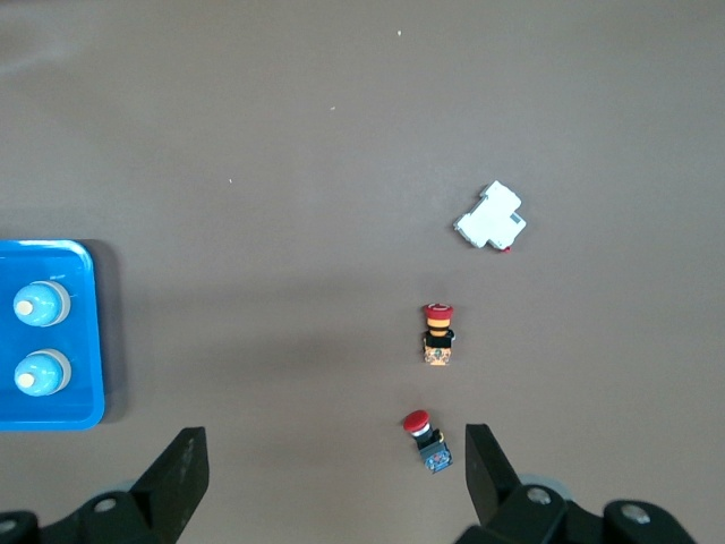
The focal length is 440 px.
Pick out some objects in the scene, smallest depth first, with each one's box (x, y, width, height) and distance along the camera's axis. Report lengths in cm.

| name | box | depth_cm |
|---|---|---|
| white plastic toy | [454, 181, 73, 71] | 55.2 |
| blue bottle | [14, 281, 56, 45] | 57.4 |
| toy figurine with red hat | [424, 304, 31, 62] | 57.7 |
| blue bottle | [15, 349, 56, 48] | 57.7 |
| toy figurine with red hat | [403, 410, 49, 64] | 59.1 |
| blue tray | [0, 240, 104, 191] | 62.4 |

